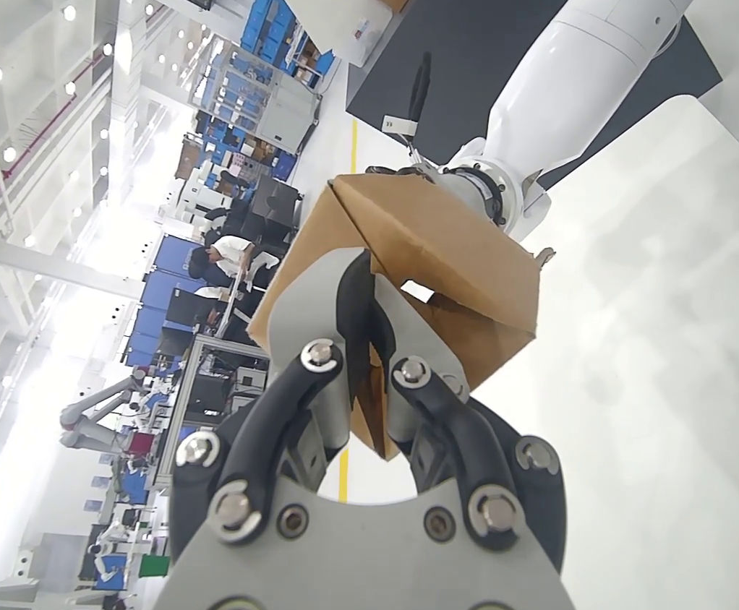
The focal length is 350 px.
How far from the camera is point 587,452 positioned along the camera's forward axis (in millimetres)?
441

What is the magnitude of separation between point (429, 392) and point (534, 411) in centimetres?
50.9

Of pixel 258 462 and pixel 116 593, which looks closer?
pixel 258 462

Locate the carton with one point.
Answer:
[435,241]

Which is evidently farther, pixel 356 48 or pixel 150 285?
pixel 150 285

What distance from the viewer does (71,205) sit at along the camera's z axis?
22.006ft

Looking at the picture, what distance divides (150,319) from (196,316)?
331.6 centimetres

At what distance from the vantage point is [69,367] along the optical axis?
639.5cm

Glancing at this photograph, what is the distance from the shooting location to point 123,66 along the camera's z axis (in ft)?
20.224

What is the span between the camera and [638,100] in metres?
0.964

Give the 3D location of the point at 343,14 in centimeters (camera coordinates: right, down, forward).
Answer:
(-7.1, -79.8, 87.3)

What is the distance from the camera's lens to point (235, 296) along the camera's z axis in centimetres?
318.2

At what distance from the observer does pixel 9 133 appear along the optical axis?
525.4 cm

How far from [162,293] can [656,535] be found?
264.70 inches

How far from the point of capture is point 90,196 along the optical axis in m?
6.822

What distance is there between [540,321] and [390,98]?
803 millimetres

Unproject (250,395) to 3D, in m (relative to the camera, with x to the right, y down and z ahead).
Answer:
(-1.078, 0.823, 3.164)
